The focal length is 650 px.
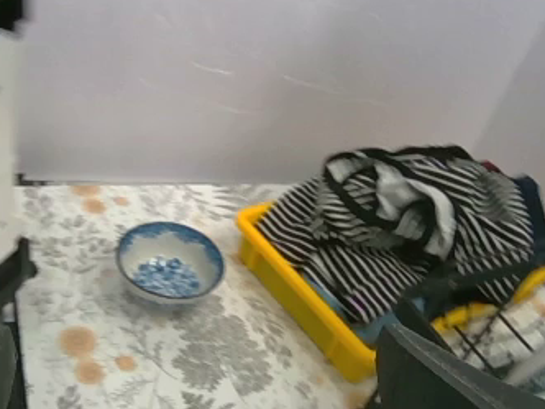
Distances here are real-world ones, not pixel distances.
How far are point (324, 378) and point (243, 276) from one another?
0.162 meters

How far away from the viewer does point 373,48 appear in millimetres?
925

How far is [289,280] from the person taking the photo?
2.343 ft

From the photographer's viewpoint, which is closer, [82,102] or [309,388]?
[309,388]

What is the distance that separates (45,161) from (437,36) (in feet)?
1.879

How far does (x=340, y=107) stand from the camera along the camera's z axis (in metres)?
0.975

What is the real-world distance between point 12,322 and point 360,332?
0.365m

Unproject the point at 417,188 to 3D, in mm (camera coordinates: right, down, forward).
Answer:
(152, -16, 710)

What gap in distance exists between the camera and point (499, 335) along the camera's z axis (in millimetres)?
823

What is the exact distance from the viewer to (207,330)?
69.8 cm

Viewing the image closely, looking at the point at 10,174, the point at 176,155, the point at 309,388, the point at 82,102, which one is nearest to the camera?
the point at 10,174

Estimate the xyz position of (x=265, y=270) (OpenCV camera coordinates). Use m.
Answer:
(-0.010, 0.078, 0.761)

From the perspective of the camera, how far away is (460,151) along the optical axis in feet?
2.802

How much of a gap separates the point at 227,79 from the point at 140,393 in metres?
0.449

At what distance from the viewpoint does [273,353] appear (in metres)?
0.697

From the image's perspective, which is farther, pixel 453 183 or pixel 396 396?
pixel 453 183

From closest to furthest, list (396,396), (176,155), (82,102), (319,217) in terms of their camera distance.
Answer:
(396,396) < (319,217) < (82,102) < (176,155)

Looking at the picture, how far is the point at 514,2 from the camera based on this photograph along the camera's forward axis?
0.952 meters

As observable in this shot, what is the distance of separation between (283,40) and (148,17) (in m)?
0.183

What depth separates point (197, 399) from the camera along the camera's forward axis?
62.3 centimetres

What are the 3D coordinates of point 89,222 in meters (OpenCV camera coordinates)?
(-0.227, 0.022, 0.781)

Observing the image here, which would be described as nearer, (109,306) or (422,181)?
(109,306)

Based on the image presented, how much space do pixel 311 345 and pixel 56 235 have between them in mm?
326
